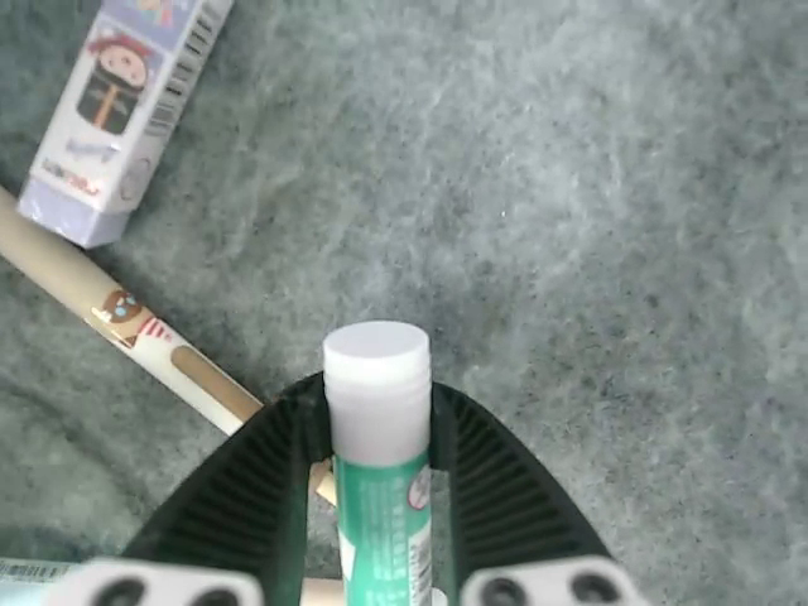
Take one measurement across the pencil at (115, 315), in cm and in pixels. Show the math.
True size ≈ 1.1 cm
Edge pixels: (101, 334), (133, 294)
Apparent size = √((133 − 101)² + (334 − 294)²) = 51 px
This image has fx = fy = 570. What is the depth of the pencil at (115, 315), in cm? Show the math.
Distance = focal length × true size ÷ apparent size = 570 × 1.1 ÷ 51 = 12.3 cm
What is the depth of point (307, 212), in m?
0.134
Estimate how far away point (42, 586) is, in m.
0.140
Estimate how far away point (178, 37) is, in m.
0.112
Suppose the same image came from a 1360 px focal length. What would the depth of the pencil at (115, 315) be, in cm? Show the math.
Distance = focal length × true size ÷ apparent size = 1360 × 1.1 ÷ 51 = 29.3 cm
